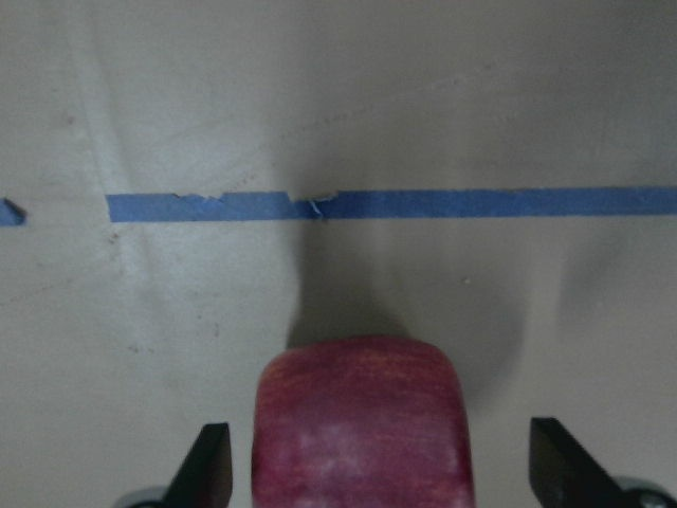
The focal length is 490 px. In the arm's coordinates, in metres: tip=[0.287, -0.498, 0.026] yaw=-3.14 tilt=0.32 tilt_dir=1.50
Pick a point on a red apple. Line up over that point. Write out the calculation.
Red apple: pixel (361, 425)
Spot straight below the gripper: (376, 431)
Error right in the picture ≈ -0.005 m
Error up in the picture ≈ 0.017 m
Picture right, in the arm's axes = (cos(yaw), sin(yaw)) = (cos(-3.14), sin(-3.14)) = (-1.000, -0.002)
Picture up, in the arm's axes = (-sin(yaw), cos(yaw)) = (0.002, -1.000)
Move = error right × picture right + error up × picture up = -0.005 × (-1.000, -0.002) + 0.017 × (0.002, -1.000) = (0.005, -0.017) m
New position = tip + move = (0.287, -0.498) + (0.005, -0.017) = (0.292, -0.515) m
Length of the move = √(0.005² + (-0.017)²) = 0.018 m
Lined up to begin with (within 0.02 m)? 0.018 < 0.02, so yes
